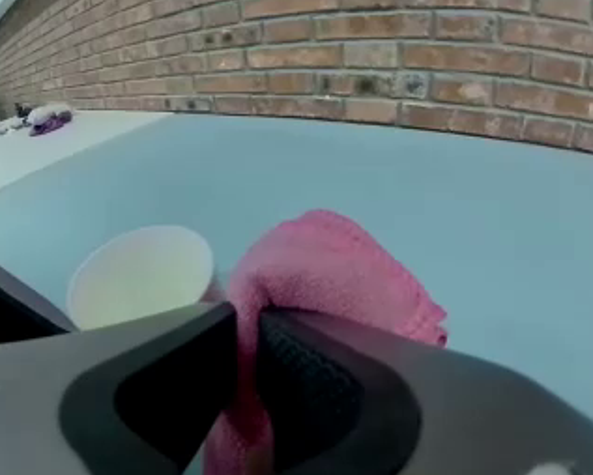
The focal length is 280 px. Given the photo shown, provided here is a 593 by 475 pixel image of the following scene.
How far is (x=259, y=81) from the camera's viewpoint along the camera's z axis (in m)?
0.586

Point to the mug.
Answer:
[141,275]

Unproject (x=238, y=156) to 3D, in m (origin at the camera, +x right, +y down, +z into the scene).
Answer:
(-0.099, -0.139, 0.466)

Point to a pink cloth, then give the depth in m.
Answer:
[332, 275], 0.109 m

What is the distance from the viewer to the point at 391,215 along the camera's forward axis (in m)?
0.318

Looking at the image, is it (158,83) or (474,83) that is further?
(158,83)

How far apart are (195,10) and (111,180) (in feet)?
1.593

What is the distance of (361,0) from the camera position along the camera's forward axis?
0.403 m

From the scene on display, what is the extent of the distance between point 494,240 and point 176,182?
418mm

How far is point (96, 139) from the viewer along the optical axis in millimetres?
596

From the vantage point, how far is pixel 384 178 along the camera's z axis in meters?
0.383

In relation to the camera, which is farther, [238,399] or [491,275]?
[491,275]

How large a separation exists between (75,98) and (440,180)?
4.769 ft

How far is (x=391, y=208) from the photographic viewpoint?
0.329 m

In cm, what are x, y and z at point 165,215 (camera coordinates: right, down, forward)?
(-16.4, -2.3, 33.2)

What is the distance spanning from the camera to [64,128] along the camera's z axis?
2.378ft

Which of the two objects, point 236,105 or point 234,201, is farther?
point 236,105

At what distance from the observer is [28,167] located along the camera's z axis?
47.0 cm

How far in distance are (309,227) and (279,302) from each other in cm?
3.1
